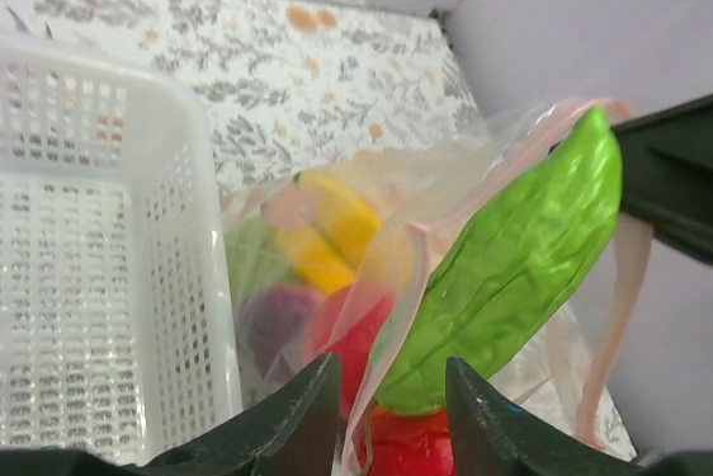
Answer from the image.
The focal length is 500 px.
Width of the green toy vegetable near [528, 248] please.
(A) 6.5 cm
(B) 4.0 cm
(B) 4.0 cm

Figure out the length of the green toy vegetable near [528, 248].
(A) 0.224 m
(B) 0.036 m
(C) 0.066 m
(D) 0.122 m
(D) 0.122 m

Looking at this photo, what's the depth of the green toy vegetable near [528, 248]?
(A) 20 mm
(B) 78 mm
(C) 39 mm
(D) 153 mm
(D) 153 mm

